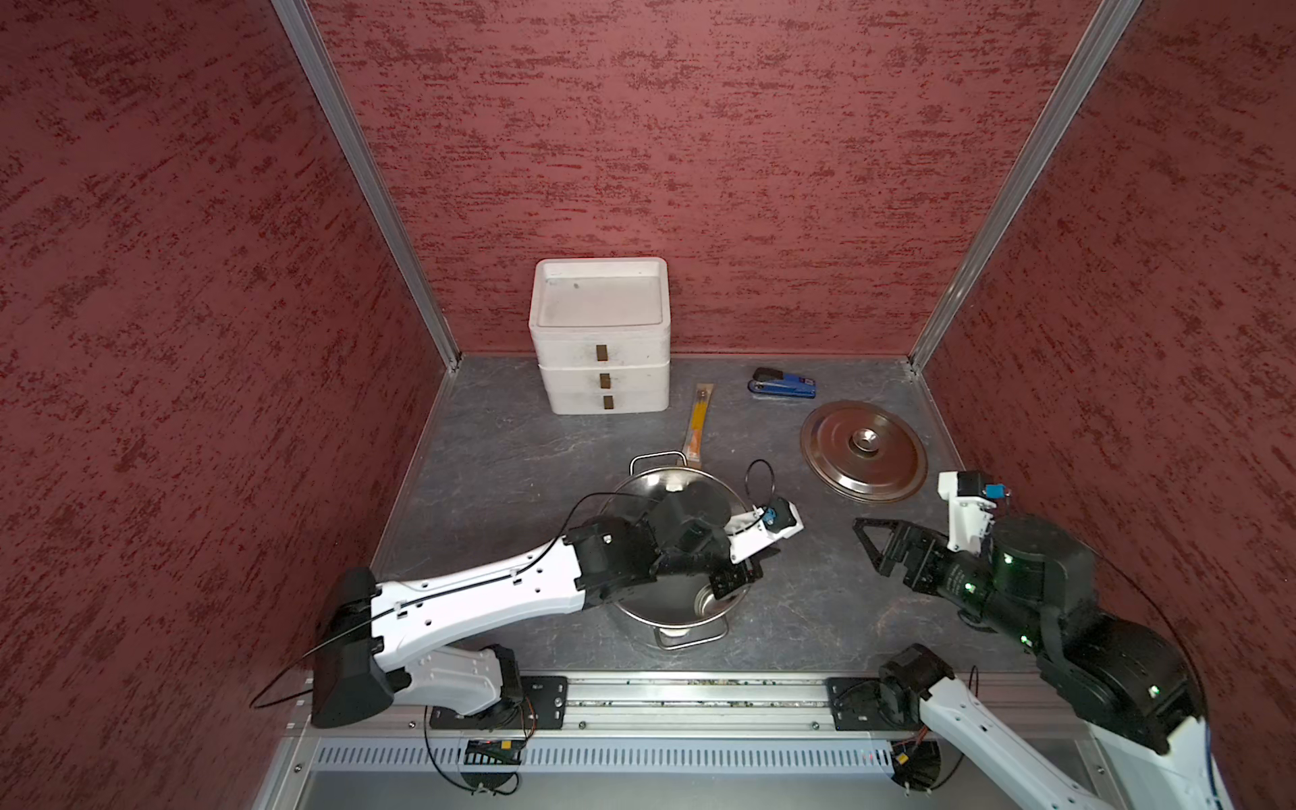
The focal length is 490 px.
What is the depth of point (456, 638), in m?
0.45
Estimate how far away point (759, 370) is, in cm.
113.7
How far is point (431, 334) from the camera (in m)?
1.18
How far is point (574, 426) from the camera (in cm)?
109.8
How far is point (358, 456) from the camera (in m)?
0.90
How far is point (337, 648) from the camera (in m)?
0.44
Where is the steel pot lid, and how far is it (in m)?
(865, 451), 1.038 m
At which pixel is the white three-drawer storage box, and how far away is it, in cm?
(600, 329), 93.1 cm
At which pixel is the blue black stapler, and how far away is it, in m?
(768, 381), 1.186 m
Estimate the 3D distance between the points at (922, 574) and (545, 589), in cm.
39.5
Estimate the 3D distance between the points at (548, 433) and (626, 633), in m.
0.46
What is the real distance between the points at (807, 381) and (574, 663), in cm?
75.5
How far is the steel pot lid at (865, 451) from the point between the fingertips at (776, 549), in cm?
48.2
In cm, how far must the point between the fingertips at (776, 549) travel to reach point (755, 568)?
9.5
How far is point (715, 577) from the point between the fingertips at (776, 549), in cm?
10.4
